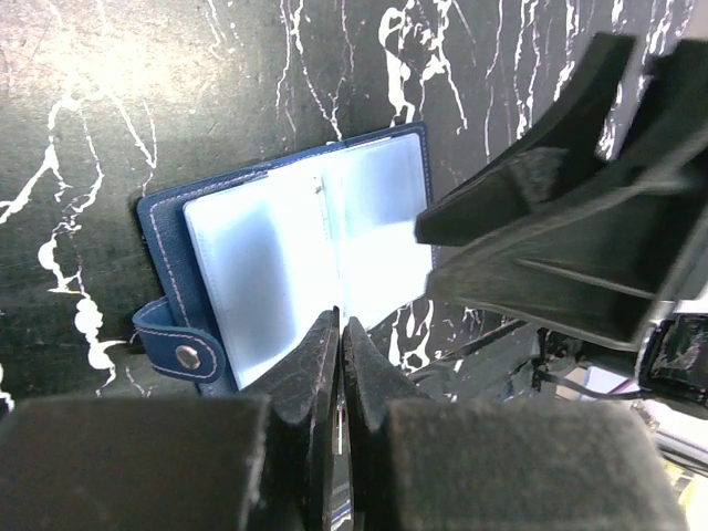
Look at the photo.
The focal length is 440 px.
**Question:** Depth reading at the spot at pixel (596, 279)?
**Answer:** 15.4 centimetres.

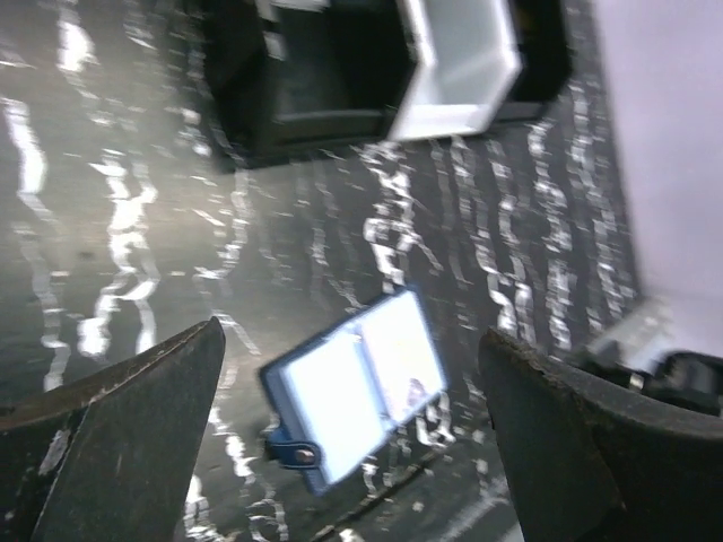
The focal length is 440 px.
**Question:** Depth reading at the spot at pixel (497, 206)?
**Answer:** 47.9 centimetres.

